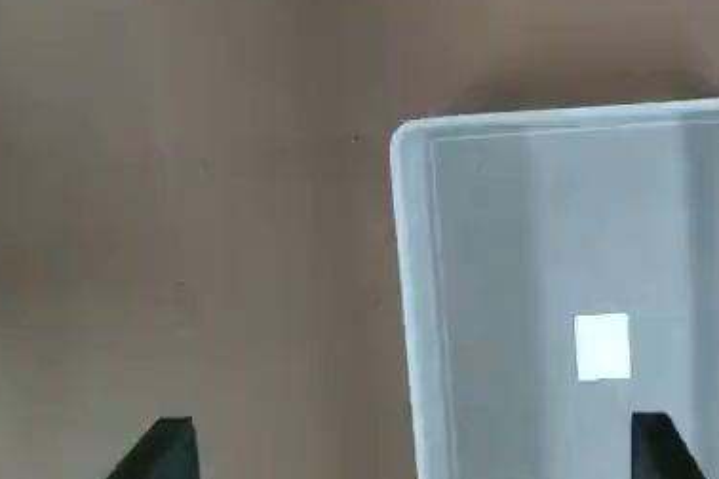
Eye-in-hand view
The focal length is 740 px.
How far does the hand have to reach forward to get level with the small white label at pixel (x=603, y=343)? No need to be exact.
Roughly 13 in

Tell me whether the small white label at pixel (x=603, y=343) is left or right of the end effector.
Right

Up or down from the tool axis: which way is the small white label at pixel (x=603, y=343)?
Down

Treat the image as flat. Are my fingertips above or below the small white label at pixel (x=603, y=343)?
Below

